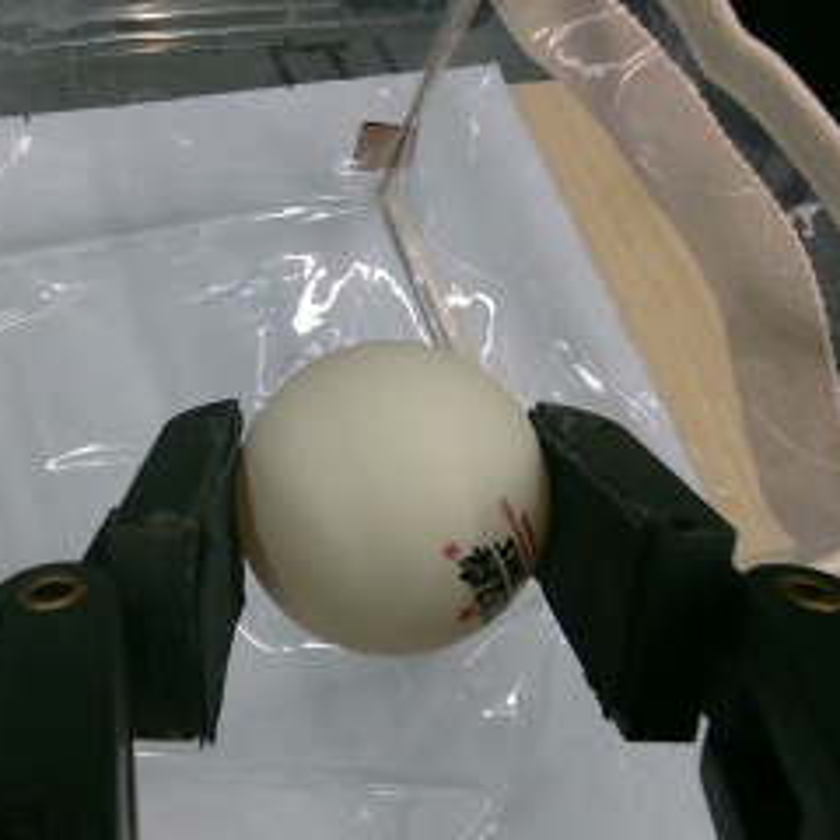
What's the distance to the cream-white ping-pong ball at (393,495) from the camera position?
~79 millimeters
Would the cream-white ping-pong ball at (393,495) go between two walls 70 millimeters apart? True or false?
true
